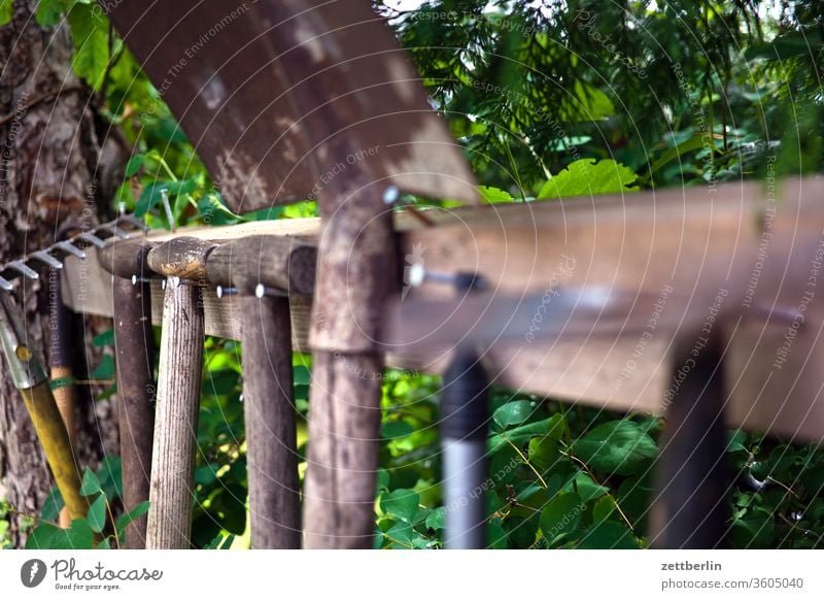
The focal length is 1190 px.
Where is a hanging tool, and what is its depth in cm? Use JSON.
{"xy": [132, 374], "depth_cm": 122.5}
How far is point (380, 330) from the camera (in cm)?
92.7
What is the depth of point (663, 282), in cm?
84.0
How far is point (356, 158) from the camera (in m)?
0.94
